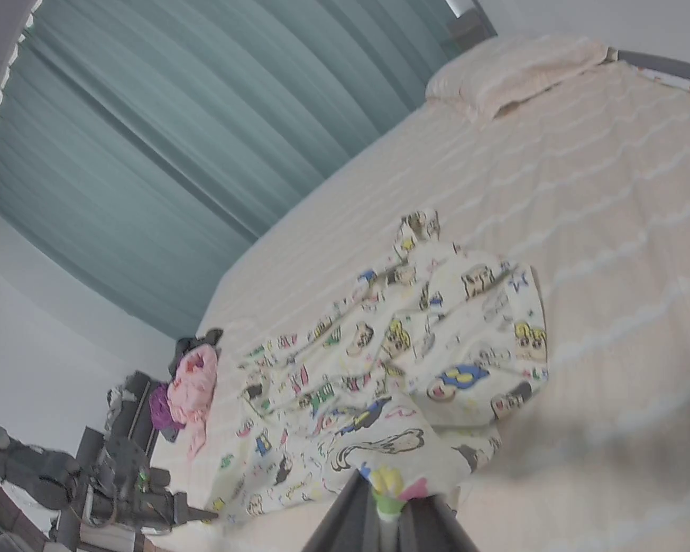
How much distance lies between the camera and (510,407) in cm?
18.5

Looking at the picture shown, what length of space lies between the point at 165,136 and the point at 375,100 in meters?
1.22

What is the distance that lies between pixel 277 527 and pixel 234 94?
5.805ft

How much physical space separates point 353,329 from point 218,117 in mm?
1580

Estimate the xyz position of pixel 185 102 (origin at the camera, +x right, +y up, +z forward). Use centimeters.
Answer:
(-90.6, 99.0, 134.0)

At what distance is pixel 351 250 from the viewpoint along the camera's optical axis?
2.001 ft

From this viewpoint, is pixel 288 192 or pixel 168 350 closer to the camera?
pixel 288 192

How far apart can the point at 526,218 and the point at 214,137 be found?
169.4 centimetres

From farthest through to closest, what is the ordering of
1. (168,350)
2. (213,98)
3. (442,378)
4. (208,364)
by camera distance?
(168,350) > (213,98) > (208,364) > (442,378)

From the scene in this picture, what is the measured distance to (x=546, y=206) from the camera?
1.000 ft

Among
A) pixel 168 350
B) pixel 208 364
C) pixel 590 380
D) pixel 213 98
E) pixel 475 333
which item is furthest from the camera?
pixel 168 350

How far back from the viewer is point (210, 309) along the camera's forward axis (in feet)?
4.72

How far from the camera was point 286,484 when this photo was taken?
0.30 meters

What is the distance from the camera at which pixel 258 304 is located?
2.786 ft

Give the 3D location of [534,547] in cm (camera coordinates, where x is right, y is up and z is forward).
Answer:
(13.2, -19.0, 10.6)

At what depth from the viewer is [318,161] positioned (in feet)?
5.19

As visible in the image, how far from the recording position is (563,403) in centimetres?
16.1

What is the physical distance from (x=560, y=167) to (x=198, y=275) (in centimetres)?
230.6

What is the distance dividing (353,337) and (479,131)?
553 mm

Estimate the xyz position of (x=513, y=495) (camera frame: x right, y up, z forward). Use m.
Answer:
(0.125, -0.163, 0.141)

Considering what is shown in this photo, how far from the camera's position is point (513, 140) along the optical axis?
453 mm

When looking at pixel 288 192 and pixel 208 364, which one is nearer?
pixel 208 364

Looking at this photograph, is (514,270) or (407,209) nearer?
(514,270)
